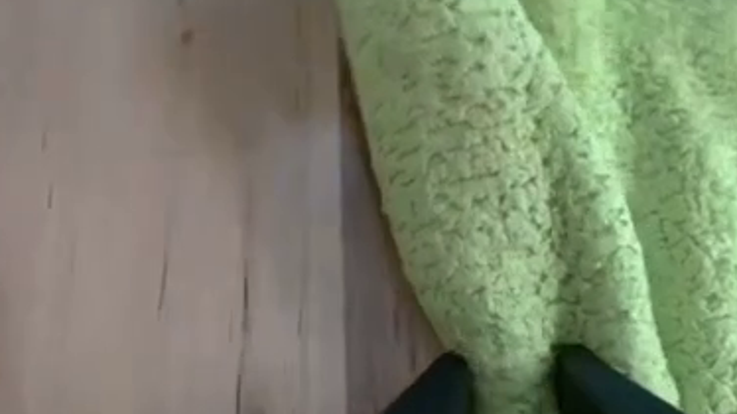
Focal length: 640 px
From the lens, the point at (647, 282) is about 0.102 metres away.
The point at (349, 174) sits 0.104 metres from the camera.
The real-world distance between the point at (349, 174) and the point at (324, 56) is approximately 0.022 metres.
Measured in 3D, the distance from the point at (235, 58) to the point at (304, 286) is 0.041 metres.
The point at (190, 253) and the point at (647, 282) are 0.074 metres apart.
